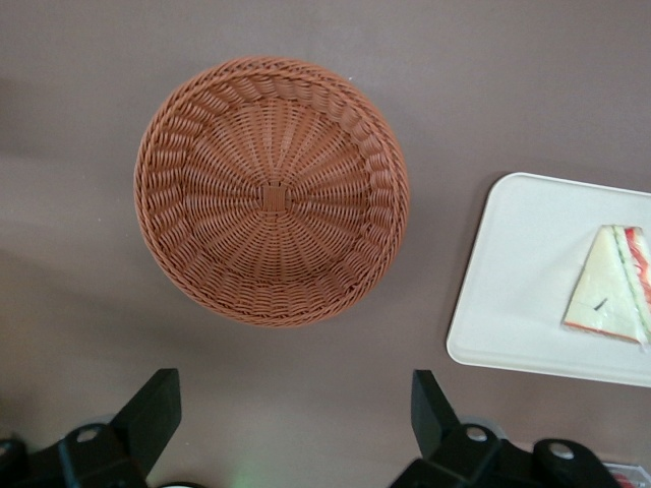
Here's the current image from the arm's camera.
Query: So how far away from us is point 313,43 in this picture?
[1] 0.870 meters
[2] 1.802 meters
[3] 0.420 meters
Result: 3
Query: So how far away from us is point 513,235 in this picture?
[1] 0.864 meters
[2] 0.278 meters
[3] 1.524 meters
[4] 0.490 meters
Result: 4
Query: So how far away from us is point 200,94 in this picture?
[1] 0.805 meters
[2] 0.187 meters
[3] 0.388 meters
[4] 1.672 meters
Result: 3
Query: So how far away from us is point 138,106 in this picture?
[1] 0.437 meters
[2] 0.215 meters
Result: 1
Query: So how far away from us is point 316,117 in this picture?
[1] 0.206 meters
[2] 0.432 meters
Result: 2
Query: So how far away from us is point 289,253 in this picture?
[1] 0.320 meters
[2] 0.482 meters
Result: 2
